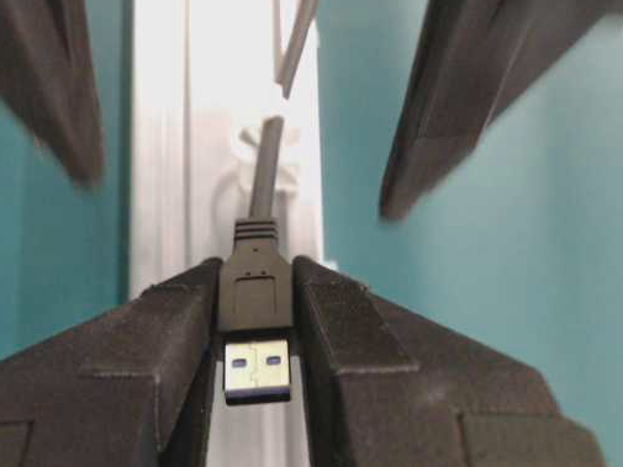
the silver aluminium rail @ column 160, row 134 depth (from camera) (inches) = 10
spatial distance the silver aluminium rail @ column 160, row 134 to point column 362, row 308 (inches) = 6
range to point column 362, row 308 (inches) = 5
